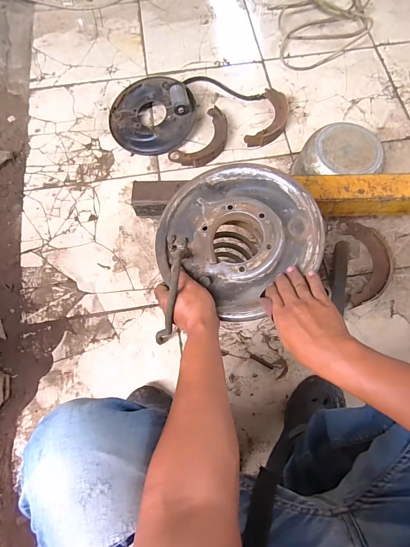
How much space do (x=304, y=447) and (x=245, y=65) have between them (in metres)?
1.14

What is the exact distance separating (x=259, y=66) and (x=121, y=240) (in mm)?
766

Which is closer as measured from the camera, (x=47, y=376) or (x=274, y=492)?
(x=274, y=492)

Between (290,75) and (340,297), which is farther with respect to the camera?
(290,75)

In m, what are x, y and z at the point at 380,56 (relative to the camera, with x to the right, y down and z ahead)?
(0.597, -0.737, 1.031)

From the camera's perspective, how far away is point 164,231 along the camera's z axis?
52.8cm

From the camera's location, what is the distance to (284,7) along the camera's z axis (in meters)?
1.05

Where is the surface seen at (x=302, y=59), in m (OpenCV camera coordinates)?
(0.330, -0.725, 1.029)

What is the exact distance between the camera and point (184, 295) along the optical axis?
44.9cm

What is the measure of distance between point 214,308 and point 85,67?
1.04 m

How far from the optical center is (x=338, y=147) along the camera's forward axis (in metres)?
0.78

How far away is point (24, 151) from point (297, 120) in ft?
2.81

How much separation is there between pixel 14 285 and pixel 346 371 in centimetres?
80.8

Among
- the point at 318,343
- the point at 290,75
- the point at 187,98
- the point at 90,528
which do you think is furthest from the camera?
the point at 290,75

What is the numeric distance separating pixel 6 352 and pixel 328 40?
1393 mm

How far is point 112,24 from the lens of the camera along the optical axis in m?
1.10

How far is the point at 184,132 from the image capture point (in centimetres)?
91.4

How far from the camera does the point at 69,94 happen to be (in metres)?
1.00

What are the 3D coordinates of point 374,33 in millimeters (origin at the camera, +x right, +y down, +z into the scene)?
(587, -830, 1049)

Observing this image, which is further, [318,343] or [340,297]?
[340,297]

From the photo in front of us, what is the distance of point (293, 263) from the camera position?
48.5 cm

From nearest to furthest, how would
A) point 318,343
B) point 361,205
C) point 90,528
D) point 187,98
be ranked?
point 90,528, point 318,343, point 361,205, point 187,98

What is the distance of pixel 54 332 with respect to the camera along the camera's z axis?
767 millimetres
